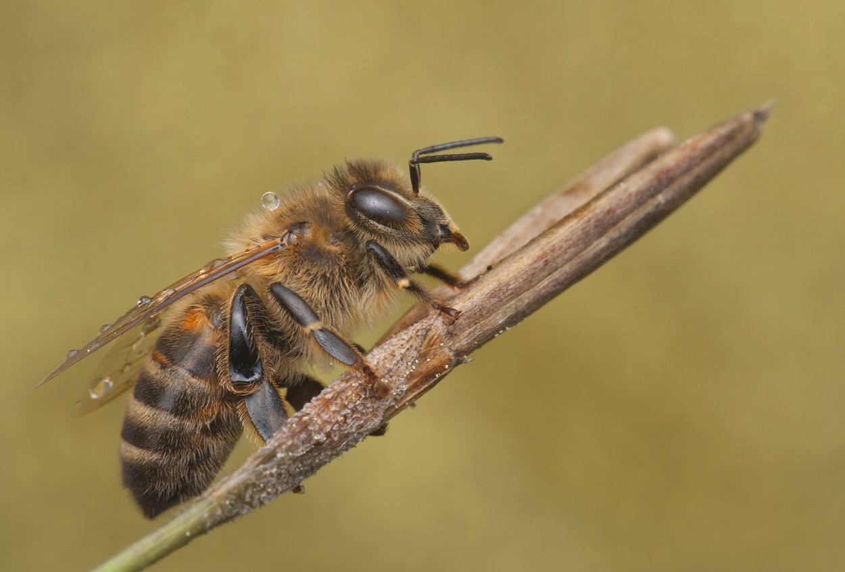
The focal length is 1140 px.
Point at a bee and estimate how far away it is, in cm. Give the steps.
Pixel: (264, 319)
Endpoints: (122, 444), (494, 137)
Apparent size = sqrt((494 - 122)^2 + (444 - 137)^2) = 482 px
True size: about 1.5 cm
Distance from the camera = focal length * true size / apparent size = 1140 * 1.5 / 482 = 3.5 cm
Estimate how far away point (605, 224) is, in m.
0.032
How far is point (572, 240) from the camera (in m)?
0.032
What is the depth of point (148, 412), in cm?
3.5
